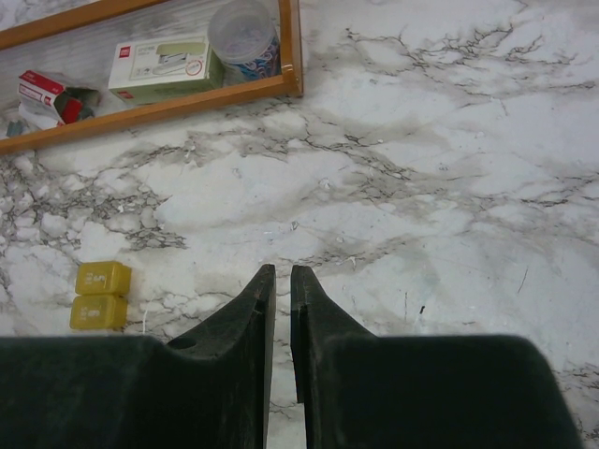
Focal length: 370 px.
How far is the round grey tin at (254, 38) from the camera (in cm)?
33.1
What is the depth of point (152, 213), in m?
0.356
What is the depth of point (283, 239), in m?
0.314
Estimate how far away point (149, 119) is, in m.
0.367
